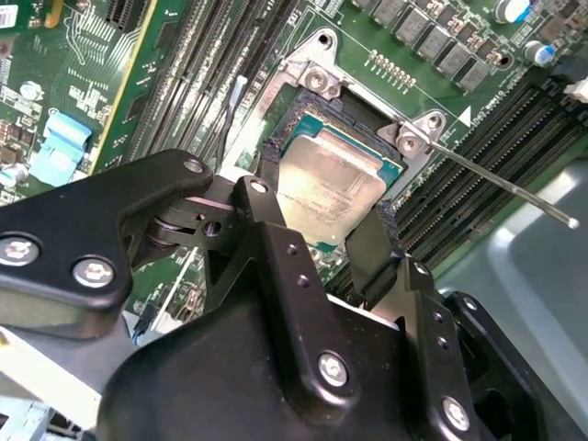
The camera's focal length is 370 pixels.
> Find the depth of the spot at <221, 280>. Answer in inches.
3.9
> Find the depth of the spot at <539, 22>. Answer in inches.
5.1
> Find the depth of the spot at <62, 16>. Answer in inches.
5.4
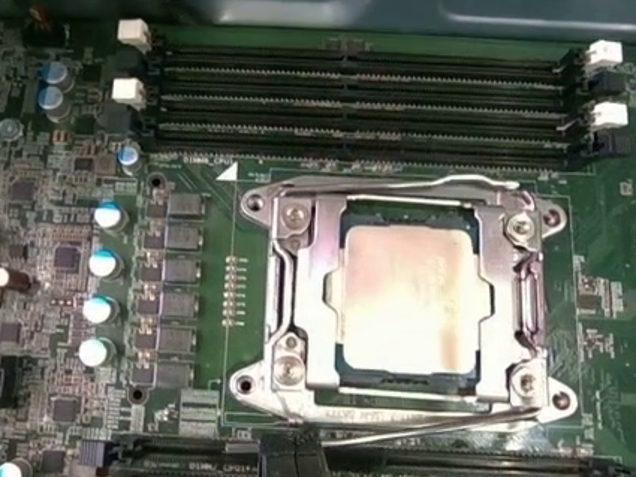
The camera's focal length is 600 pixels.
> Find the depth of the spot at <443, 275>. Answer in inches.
7.1
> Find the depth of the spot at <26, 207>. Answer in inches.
7.1
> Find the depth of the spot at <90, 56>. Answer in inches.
7.6
